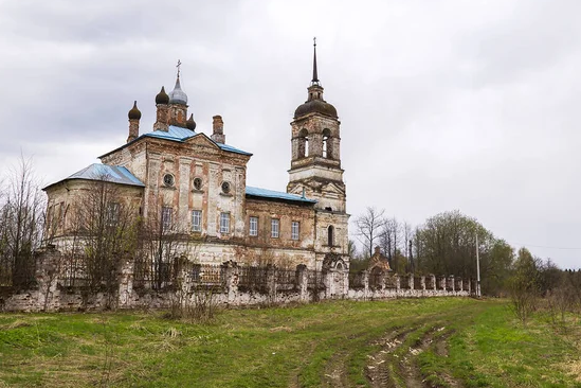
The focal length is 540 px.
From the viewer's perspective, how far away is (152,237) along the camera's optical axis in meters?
22.4

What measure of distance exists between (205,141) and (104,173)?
6.34 metres

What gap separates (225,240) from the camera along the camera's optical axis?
32229 millimetres

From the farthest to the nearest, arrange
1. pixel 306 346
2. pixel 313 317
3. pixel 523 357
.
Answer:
pixel 313 317 → pixel 306 346 → pixel 523 357

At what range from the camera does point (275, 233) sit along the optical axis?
3571 cm

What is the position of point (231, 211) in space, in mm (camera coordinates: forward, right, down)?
(32963, -3646, 1073)

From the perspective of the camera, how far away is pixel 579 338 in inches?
516

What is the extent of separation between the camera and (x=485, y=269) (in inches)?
2064

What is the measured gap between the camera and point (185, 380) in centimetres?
869

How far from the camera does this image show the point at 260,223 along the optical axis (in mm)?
35105

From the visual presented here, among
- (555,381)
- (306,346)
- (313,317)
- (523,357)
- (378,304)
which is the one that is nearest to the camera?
(555,381)

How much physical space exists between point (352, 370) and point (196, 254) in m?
20.6

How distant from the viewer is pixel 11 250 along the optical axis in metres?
18.6

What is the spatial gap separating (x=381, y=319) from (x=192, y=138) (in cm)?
1720

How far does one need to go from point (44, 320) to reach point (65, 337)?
2626 mm

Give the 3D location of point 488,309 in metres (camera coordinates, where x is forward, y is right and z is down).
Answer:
(25.60, 9.41, 5.46)

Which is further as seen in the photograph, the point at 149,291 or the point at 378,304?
the point at 378,304

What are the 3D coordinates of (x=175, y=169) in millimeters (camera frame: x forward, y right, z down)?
(31126, -6709, -1447)

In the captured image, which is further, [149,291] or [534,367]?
[149,291]

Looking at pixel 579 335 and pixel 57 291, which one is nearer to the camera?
pixel 579 335

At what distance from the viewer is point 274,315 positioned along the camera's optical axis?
1986 centimetres

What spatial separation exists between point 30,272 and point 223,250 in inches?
599

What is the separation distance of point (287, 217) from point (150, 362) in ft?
87.8
